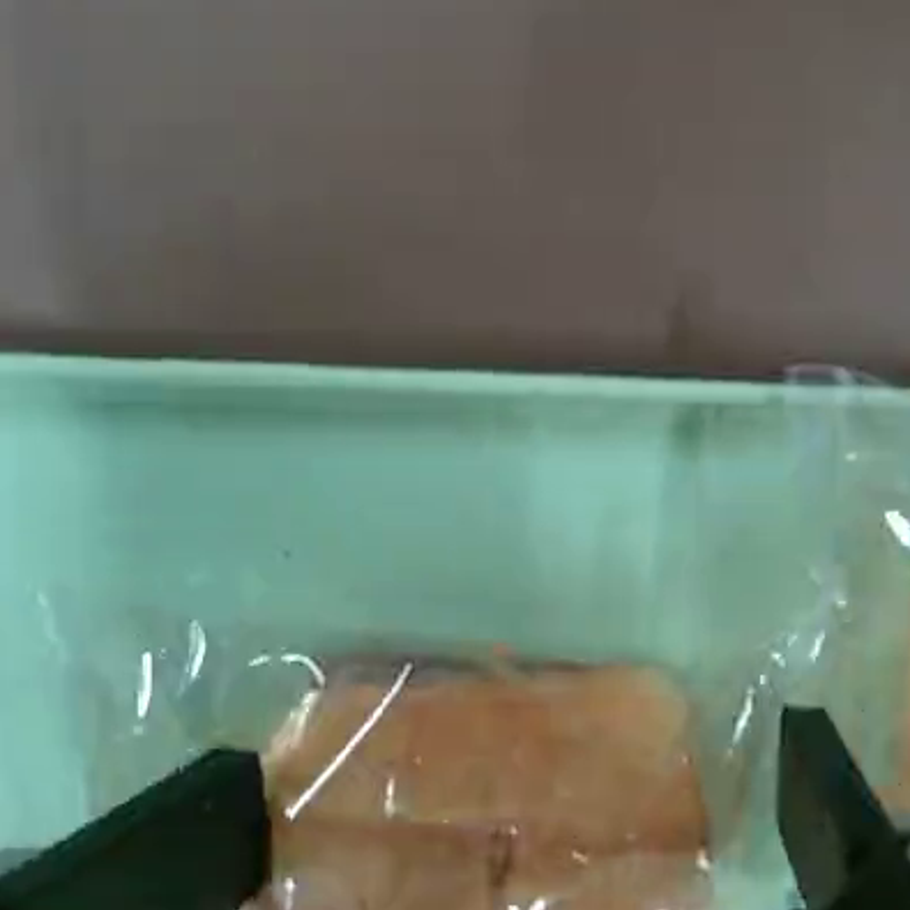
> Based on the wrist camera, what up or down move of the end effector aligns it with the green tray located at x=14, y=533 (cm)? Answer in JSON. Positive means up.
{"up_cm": 3.3}
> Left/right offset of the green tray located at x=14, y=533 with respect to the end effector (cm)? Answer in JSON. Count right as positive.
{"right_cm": -8.8}
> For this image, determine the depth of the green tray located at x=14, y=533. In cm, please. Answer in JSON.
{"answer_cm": 15.4}
